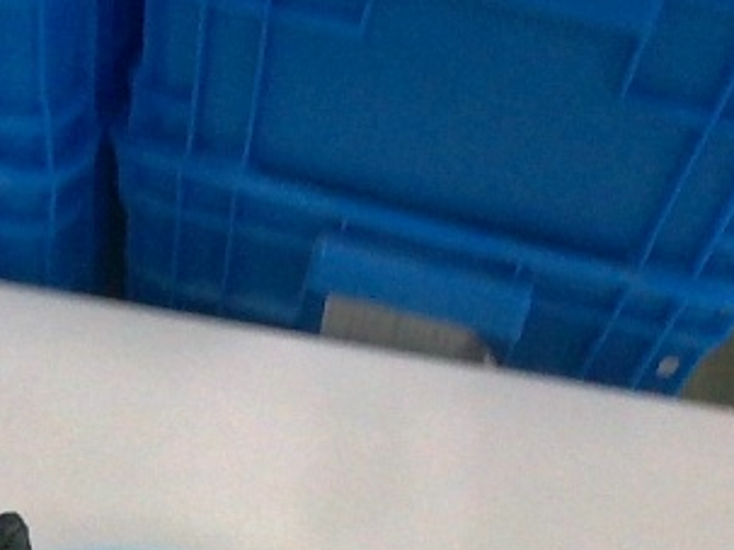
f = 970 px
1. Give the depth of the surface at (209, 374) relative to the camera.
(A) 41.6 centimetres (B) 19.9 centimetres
A
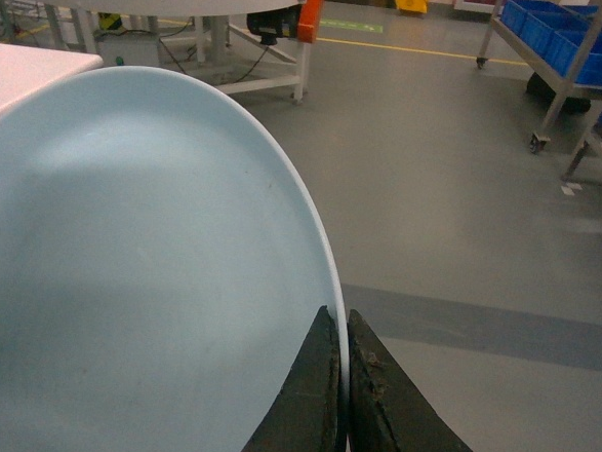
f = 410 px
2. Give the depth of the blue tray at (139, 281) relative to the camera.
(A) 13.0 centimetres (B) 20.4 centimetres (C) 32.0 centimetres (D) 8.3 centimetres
A
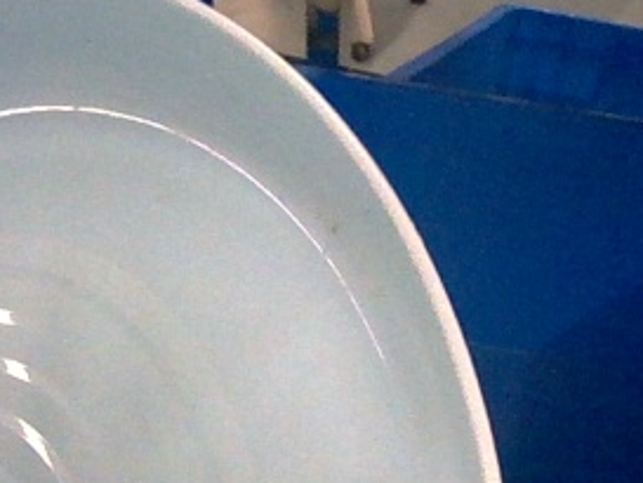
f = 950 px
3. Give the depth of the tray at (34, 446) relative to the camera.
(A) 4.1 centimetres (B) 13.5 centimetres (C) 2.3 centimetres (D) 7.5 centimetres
B
